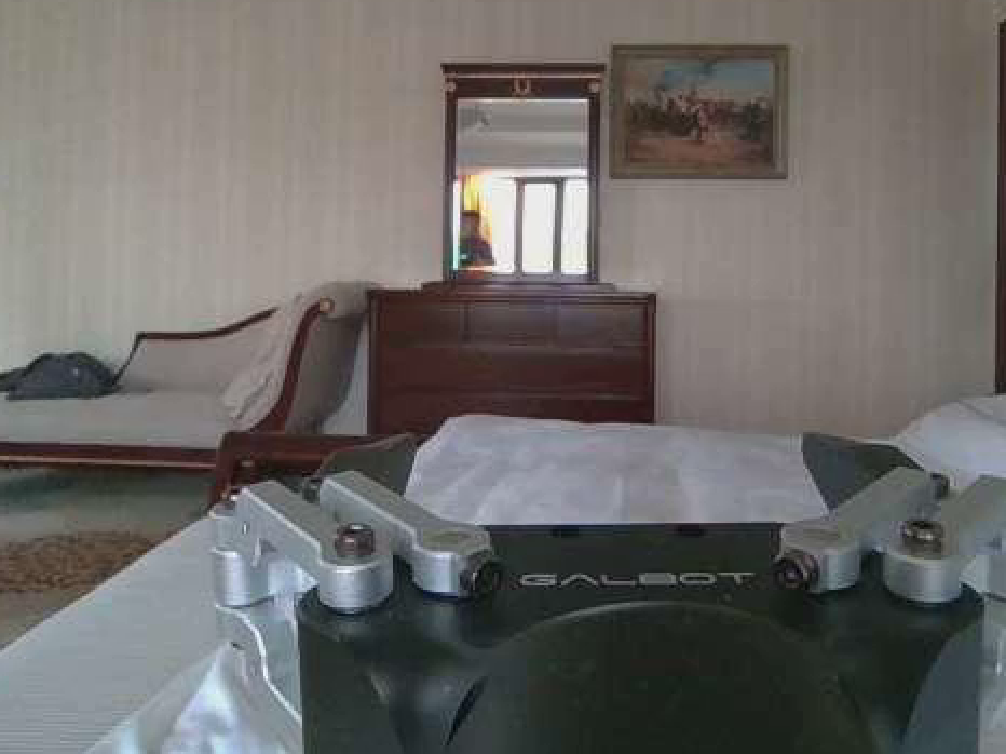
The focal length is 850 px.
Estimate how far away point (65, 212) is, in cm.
392.6
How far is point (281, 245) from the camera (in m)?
3.91
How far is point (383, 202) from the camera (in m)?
3.90
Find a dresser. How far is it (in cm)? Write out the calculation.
Position in the image: (512, 355)
Opposite edges: (368, 356), (655, 356)
Size in the image = 655 − 368 = 287 px
Physical size ≈ 115.6 cm
Distance = focal length × physical size ÷ size in the image = 850 × 115.6 ÷ 287 = 342.4 cm
